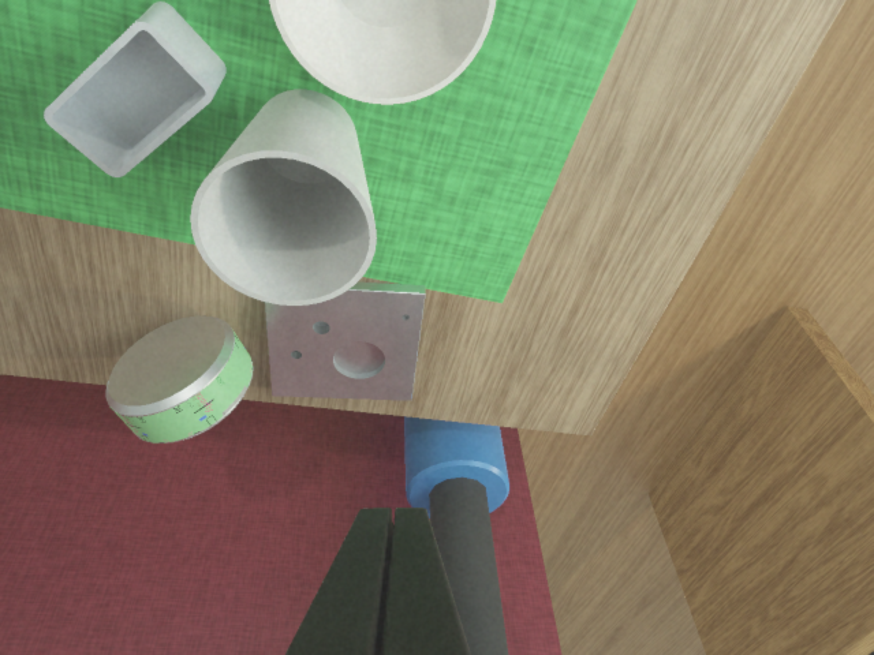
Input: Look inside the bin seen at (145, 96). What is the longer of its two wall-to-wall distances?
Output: 0.069 metres
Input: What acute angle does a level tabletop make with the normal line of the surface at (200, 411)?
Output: 59°
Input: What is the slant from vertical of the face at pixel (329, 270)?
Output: 7°
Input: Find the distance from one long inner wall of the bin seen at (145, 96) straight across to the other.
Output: 0.037 metres
